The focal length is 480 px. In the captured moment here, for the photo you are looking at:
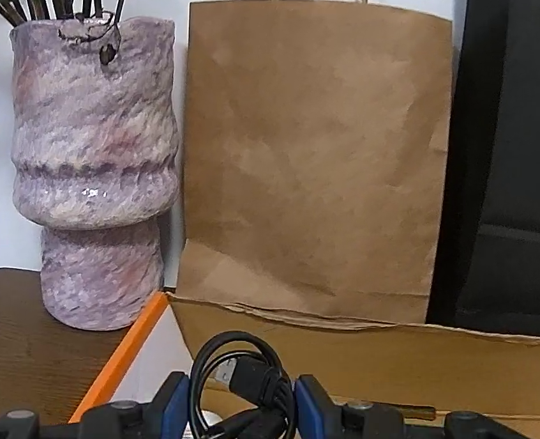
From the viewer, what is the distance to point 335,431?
0.098m

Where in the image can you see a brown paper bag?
(317, 147)

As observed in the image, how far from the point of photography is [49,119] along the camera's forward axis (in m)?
0.290

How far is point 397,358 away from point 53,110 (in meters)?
0.277

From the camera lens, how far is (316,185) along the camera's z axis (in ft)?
1.151

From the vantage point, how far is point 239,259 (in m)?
0.384

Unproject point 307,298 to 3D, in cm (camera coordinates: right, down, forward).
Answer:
(2.9, 6.1, 36.6)

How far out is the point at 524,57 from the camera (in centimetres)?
27.1

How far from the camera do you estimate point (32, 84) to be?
11.19 inches

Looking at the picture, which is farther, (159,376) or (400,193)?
(400,193)

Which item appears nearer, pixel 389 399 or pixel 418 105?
pixel 389 399

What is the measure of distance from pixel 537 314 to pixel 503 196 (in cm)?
10.0

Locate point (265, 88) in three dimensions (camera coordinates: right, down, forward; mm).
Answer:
(-3, -98, 348)

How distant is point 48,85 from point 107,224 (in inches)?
4.14

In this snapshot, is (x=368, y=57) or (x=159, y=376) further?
(x=368, y=57)

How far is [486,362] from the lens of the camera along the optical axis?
28.2cm

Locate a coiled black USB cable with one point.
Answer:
(239, 408)

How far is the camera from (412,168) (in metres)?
0.342

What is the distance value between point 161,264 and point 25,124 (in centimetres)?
16.6
